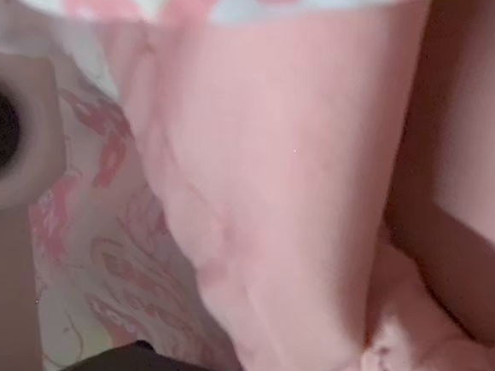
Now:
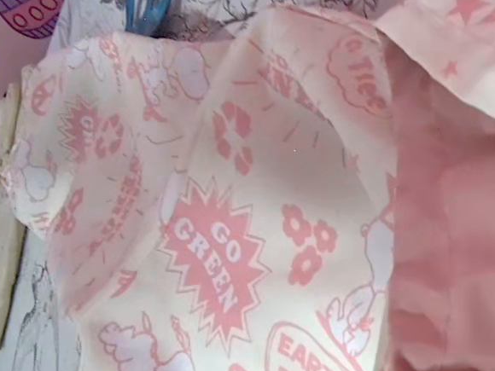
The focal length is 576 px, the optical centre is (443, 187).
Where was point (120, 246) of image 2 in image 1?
out of view
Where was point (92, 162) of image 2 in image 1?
out of view
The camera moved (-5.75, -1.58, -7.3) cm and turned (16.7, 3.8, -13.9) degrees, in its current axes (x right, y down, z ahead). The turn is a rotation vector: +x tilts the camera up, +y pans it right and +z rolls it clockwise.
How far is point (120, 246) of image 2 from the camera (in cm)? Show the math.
Same point in image 1: out of view, so can't triangulate
Depth: about 30.0 cm
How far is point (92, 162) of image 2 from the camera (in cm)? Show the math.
Same point in image 1: out of view, so can't triangulate
Depth: about 36.9 cm
